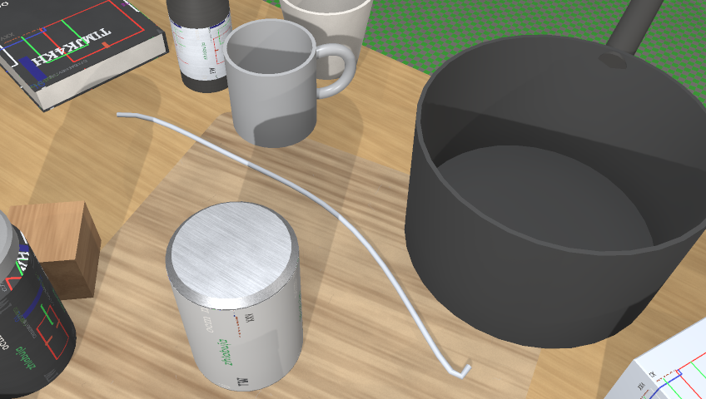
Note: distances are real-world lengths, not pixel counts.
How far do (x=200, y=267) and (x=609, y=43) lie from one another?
0.341 metres

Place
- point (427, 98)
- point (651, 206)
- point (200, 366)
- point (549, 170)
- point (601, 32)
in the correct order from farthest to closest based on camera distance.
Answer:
point (601, 32)
point (549, 170)
point (651, 206)
point (427, 98)
point (200, 366)

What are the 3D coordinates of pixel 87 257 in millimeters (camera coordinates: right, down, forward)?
(-184, 40, 475)

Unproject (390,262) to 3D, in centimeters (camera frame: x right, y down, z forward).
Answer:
(2.8, 4.7, 51.1)

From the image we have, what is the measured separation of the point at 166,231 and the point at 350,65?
0.205 metres

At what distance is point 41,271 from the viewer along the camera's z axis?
40.2cm

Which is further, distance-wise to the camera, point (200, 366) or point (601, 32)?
point (601, 32)

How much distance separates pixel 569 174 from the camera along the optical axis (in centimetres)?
56.8

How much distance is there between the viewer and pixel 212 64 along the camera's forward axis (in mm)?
601

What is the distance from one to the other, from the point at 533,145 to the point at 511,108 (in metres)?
0.048

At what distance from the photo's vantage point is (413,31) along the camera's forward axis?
186.6cm

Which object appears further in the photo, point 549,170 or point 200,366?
point 549,170

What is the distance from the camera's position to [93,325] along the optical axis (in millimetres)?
469

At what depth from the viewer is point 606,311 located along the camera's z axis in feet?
1.423

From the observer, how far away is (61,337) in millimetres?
429

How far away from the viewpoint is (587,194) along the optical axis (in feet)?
1.820

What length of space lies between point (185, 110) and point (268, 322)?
0.289m

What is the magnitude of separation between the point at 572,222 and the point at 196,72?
1.127 ft

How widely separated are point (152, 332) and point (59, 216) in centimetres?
10.2

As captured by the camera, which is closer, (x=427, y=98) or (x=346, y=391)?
(x=346, y=391)

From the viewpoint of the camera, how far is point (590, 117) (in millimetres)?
545

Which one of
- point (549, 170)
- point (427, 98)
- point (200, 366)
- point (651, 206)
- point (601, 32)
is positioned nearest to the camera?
point (200, 366)

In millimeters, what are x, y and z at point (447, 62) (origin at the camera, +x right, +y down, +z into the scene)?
(67, -96, 482)
